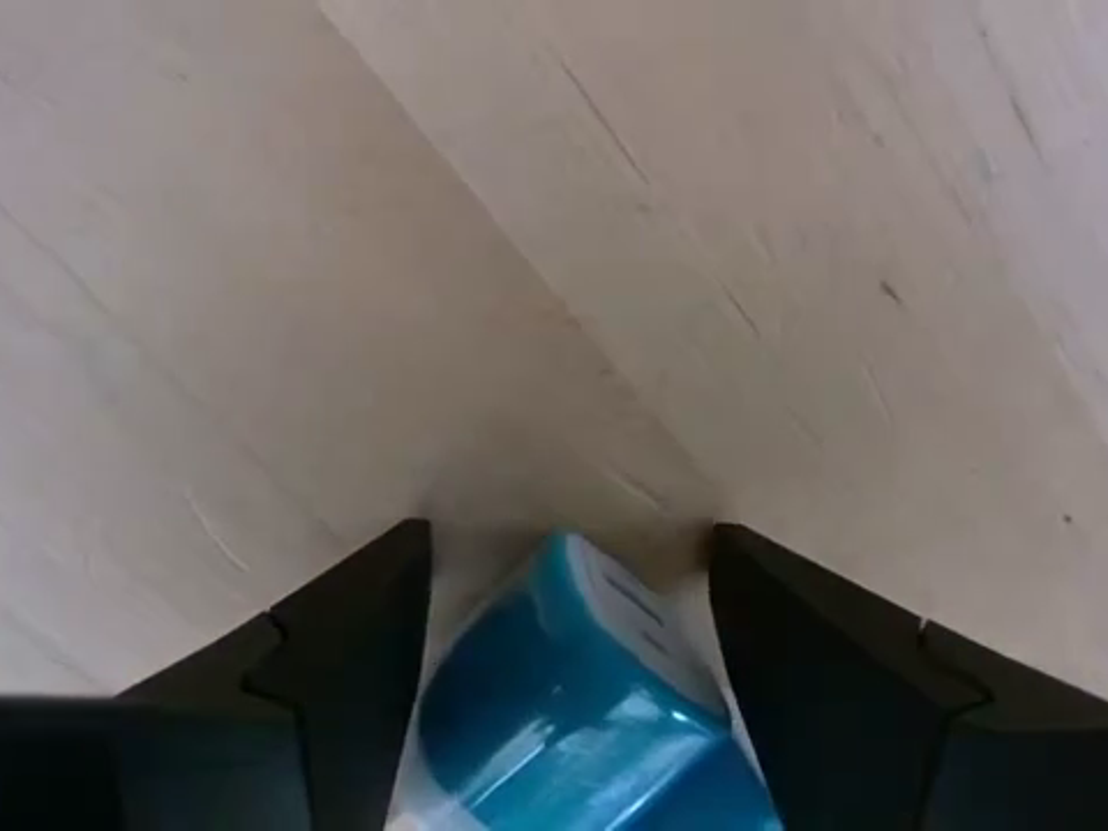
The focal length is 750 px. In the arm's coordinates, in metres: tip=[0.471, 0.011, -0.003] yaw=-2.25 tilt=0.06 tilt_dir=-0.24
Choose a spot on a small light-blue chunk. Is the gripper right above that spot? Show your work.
Small light-blue chunk: at (566, 691)
Where the gripper would land: (567, 553)
Offset right in the picture ≈ -0.002 m
Offset up in the picture ≈ -0.005 m
Picture right, in the arm's axes = (cos(yaw), sin(yaw)) = (cos(-2.25), sin(-2.25)) = (-0.628, -0.778)
Picture up, in the arm's axes = (-sin(yaw), cos(yaw)) = (0.778, -0.628)
Move = offset right · picture right + offset up · picture up = -0.002 · (-0.628, -0.778) + (-0.005) · (0.778, -0.628) = (-0.003, 0.005) m
Target = tip + move = (0.471, 0.011) + (-0.003, 0.005) = (0.468, 0.016) m
Distance to move = √((-0.003)² + 0.005²) = 0.006 m
Lined up (within 0.02 m)? 0.006 < 0.02, so yes
